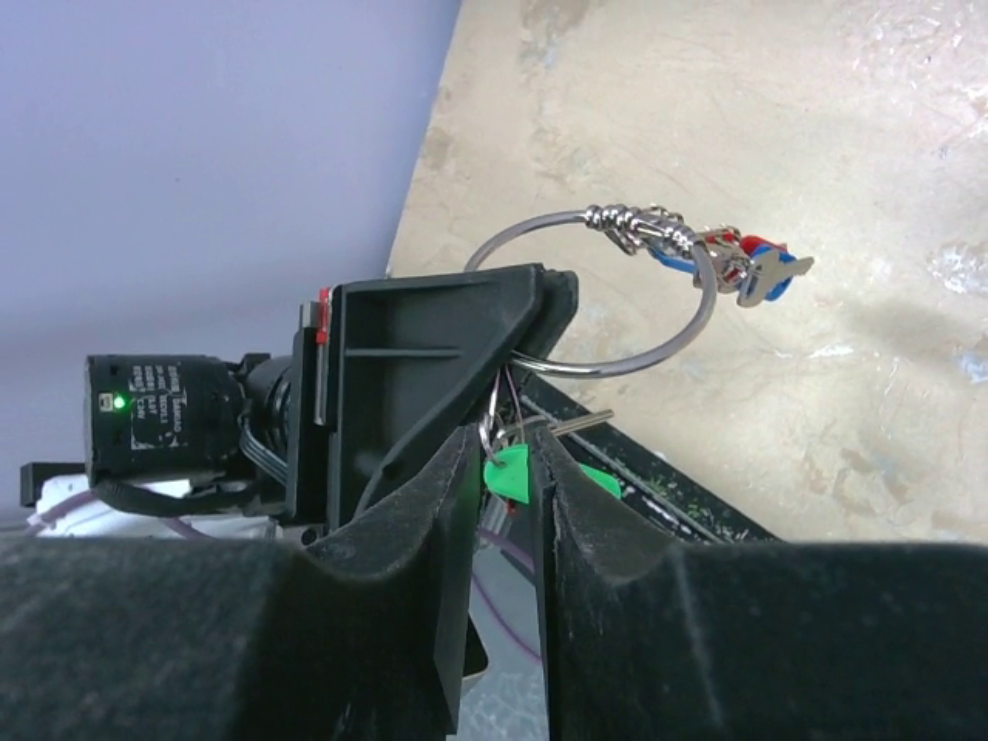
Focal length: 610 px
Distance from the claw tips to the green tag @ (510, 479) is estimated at 42 mm.
